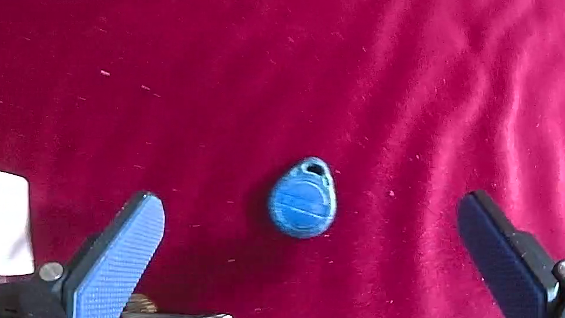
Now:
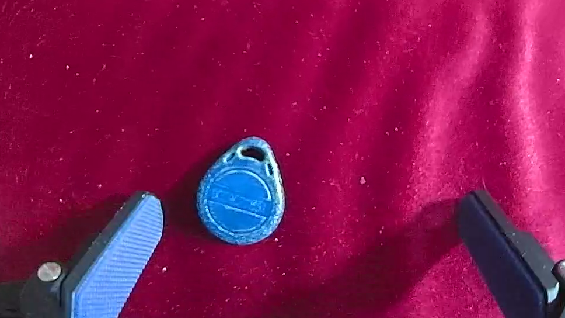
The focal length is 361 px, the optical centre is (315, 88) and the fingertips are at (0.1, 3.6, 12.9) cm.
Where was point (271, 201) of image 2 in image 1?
[327, 205]
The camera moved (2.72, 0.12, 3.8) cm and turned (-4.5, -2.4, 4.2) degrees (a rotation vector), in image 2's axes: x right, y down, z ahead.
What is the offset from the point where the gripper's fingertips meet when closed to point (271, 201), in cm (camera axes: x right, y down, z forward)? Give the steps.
Same point in image 1: (327, 205)
Lens distortion: small
With the camera's turn undone = (327, 205) rotated by (4.5, 2.4, -4.2) degrees = (349, 173)
Parallax in x = 349 - 271 = 78 px
Pixels from centre = 349 - 315 = 34 px
Depth = (focal length * move right - pixels from centre * move ahead) / parallax = (361 * 2.72 - 34 * 3.8) / 78 = (981.92 - 129.2) / 78 = 852.72 / 78 = 10.9 cm
Right of the camera ≈ -1.4 cm
Down from the camera ≈ 3.6 cm
From the fingertips = (right, down, depth) - fingertips = (-1.4, 3.6, 10.9) - (0.1, 3.6, 12.9) = (-1.5, 0.0, -2.0) cm
If I closed now, would that point be between the fingertips? yes
